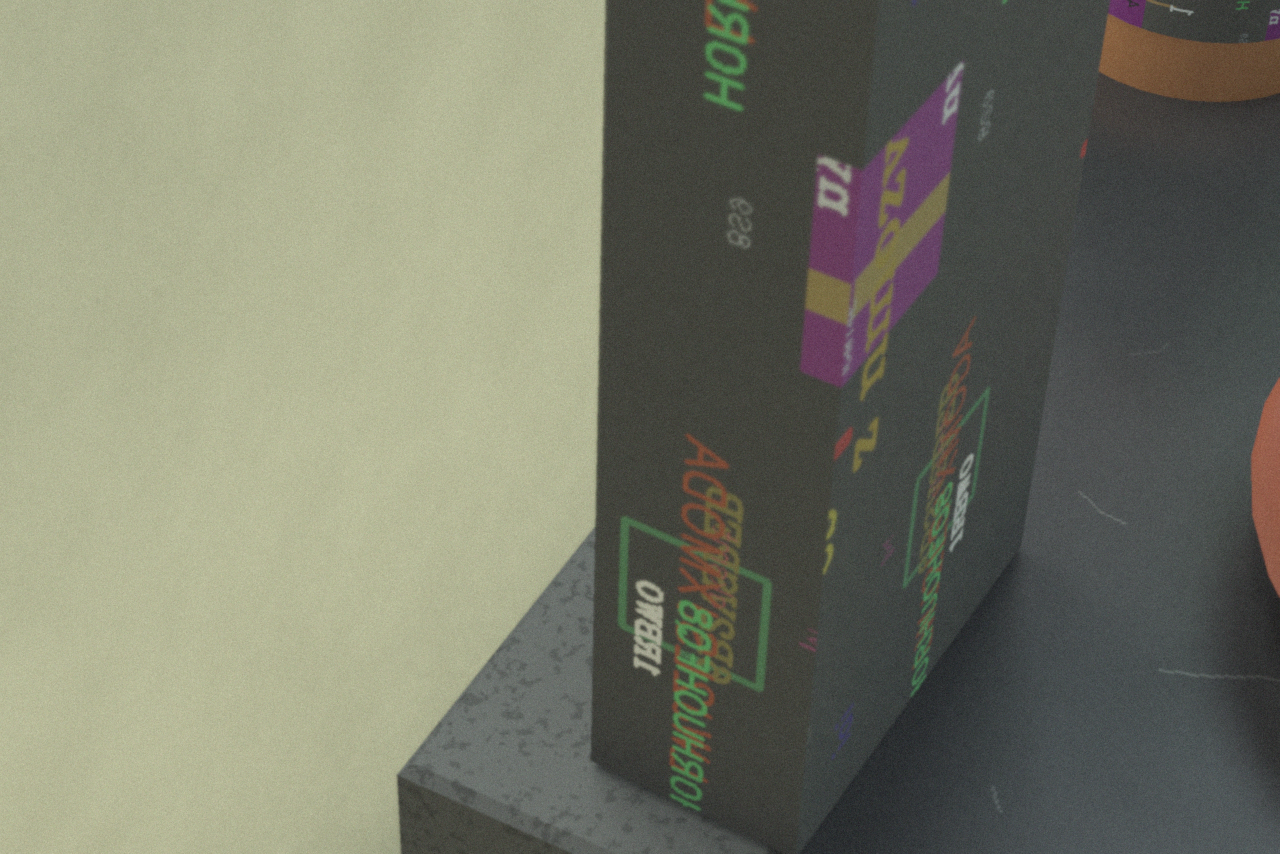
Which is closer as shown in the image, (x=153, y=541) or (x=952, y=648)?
(x=952, y=648)

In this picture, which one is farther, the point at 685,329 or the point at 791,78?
the point at 685,329

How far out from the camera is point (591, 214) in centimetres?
116.6

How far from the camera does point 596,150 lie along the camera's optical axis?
1.148m

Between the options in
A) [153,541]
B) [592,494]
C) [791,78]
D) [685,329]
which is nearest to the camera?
[791,78]

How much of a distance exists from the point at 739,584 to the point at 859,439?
1.31 inches

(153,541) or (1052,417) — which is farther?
(153,541)

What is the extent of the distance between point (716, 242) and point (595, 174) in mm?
785

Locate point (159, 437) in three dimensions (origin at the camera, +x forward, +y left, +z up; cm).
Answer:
(90.6, 15.4, -0.3)

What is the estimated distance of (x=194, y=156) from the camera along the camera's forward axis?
2.840 ft

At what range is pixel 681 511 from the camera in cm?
41.1

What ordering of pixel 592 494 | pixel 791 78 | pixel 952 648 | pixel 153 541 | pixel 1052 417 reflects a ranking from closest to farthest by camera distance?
pixel 791 78 → pixel 952 648 → pixel 1052 417 → pixel 153 541 → pixel 592 494

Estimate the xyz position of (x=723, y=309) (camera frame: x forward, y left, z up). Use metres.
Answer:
(0.381, -0.011, 0.016)

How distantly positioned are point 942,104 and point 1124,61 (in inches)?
9.47

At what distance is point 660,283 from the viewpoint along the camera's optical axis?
0.385m

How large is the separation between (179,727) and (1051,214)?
614mm

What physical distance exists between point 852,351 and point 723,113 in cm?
3.8

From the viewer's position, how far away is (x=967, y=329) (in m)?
0.420

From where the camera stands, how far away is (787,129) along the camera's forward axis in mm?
356

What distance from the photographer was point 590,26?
1100 millimetres

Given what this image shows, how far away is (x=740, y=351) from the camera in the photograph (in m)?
0.384

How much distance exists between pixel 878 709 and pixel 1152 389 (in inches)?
4.29

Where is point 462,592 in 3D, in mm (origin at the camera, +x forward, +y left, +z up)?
(1182, 74, -69)
